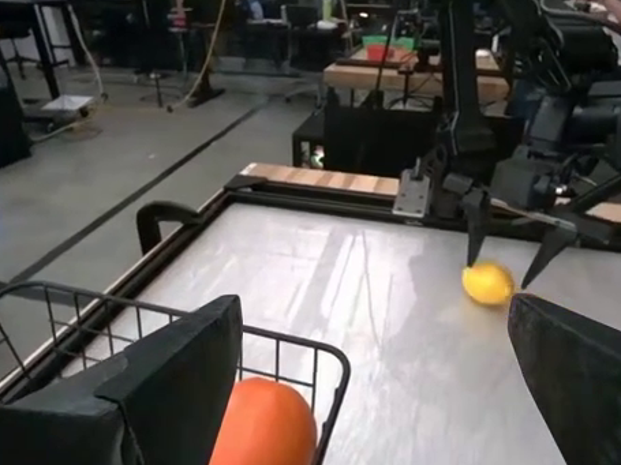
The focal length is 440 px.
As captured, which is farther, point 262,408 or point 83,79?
point 83,79

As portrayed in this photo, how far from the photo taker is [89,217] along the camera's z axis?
251.4cm

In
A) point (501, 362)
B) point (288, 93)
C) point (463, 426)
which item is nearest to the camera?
point (463, 426)

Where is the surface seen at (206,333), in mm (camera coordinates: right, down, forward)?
(-20, 19, 86)

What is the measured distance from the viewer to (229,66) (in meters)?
4.777

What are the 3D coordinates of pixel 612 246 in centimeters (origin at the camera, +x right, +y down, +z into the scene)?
(44.6, 2.0, 62.6)

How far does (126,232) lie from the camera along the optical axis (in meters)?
2.361

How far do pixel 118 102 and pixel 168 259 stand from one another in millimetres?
4554

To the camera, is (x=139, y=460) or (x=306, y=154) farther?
(x=306, y=154)

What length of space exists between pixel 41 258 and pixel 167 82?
3.339 metres

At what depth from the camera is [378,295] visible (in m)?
0.545

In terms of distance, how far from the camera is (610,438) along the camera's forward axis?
70mm

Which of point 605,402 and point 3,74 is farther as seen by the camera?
point 3,74

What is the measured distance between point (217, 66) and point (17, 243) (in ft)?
10.409

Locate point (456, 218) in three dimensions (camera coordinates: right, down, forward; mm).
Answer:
(233, -22, 693)

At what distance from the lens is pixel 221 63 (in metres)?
4.788

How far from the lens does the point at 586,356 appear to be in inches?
2.97

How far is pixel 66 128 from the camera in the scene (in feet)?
12.570

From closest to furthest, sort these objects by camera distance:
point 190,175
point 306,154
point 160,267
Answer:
point 160,267
point 306,154
point 190,175

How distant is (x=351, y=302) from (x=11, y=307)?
1.809 metres

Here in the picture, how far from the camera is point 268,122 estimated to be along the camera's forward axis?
410.1 cm

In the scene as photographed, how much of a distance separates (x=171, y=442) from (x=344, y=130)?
6.341ft

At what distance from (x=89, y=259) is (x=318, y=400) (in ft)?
6.647
